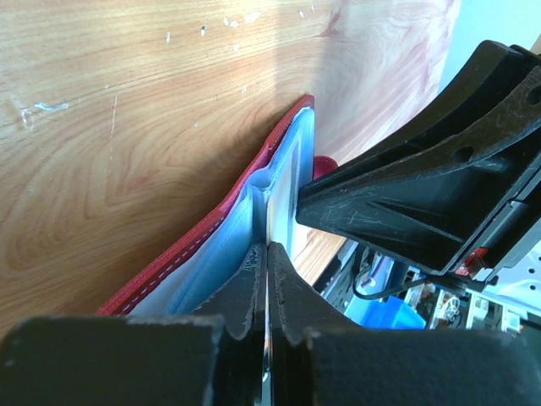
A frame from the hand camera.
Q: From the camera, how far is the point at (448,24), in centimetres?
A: Approx. 51.4 cm
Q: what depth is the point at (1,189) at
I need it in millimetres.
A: Approx. 75 mm
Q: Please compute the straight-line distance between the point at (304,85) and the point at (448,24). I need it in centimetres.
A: Approx. 45.1 cm
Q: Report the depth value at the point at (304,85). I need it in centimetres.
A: Approx. 18.2 cm
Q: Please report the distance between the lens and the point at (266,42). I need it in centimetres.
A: Approx. 14.2 cm
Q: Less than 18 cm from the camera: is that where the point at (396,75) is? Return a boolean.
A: False
